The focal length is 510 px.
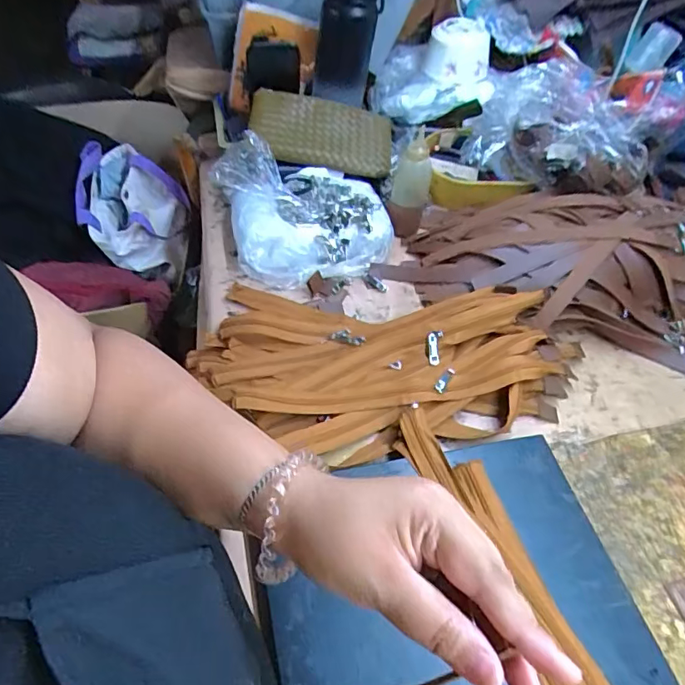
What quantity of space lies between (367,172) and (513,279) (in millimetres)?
257

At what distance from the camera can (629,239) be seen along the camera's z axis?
2.052 feet

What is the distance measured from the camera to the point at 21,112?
826 mm

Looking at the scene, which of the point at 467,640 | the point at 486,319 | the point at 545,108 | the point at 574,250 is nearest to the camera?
the point at 467,640

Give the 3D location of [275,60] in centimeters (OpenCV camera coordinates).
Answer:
(-9.6, -39.5, 72.4)

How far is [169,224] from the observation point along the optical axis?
84.6cm

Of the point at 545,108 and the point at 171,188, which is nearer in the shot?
the point at 545,108

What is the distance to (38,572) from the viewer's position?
7.19 inches

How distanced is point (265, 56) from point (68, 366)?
2.012 ft

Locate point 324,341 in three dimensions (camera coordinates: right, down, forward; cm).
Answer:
(-2.2, -0.1, 59.3)

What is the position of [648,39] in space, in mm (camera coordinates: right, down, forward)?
(427, -424, 758)

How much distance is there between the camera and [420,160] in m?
0.663

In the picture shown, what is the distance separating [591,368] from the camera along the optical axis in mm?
610

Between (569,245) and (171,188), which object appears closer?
(569,245)

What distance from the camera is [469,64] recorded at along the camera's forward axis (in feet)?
2.580

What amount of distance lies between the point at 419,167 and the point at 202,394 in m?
0.468

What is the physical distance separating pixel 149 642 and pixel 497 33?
92.1cm

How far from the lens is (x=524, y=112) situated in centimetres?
72.7

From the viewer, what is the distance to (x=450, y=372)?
56.4 cm

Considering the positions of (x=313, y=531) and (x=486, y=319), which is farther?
(x=486, y=319)

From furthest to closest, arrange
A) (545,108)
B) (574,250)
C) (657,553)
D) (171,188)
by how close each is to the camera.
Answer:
(171,188)
(545,108)
(574,250)
(657,553)

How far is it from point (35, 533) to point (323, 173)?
23.93 inches

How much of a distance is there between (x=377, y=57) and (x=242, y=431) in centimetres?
69.8
